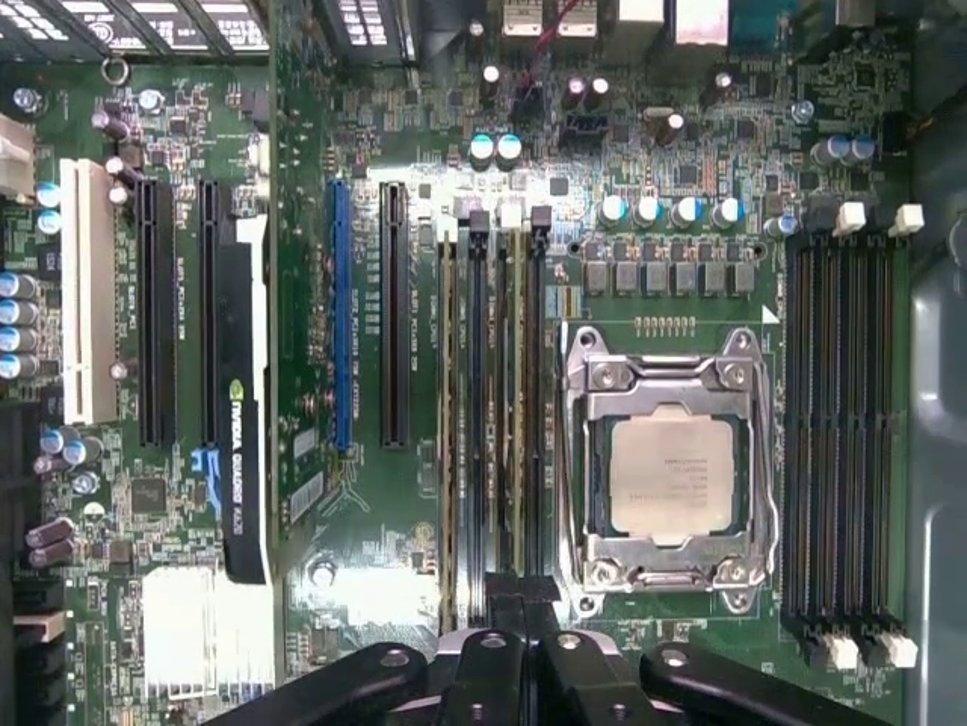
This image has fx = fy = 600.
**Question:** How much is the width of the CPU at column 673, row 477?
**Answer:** 4.4 centimetres

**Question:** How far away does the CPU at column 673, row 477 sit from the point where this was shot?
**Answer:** 20.6 centimetres

